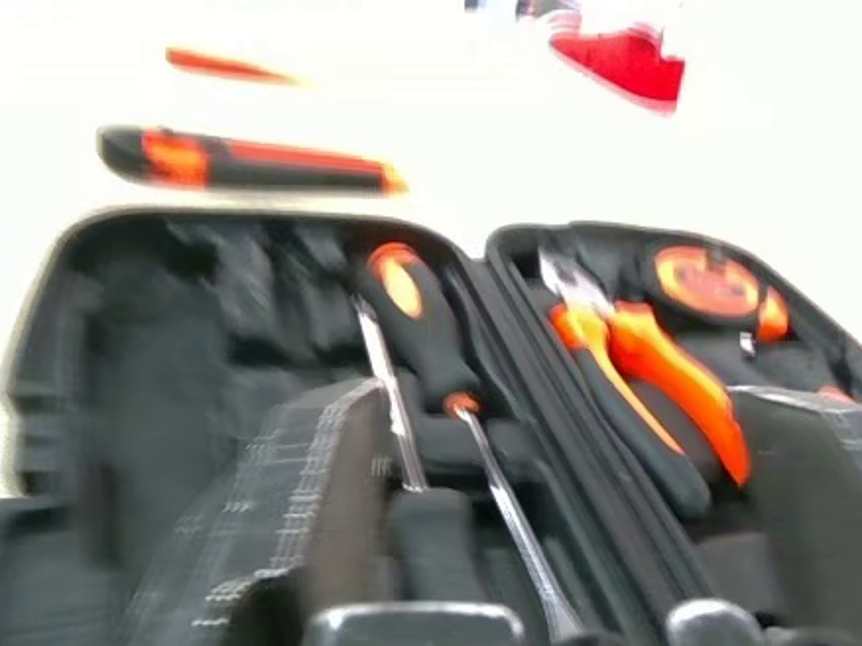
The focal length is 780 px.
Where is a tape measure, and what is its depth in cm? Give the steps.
Pixel: (709, 288)
Edge pixels: (645, 261), (788, 318)
Size in the image = sqrt((788 - 645)^2 + (318 - 261)^2) = 154 px
Real size ≈ 6.2 cm
Distance from the camera = focal length * real size / size in the image = 780 * 6.2 / 154 = 31.4 cm
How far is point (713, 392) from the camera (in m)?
0.247
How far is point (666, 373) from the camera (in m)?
0.259
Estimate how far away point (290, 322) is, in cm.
26.7
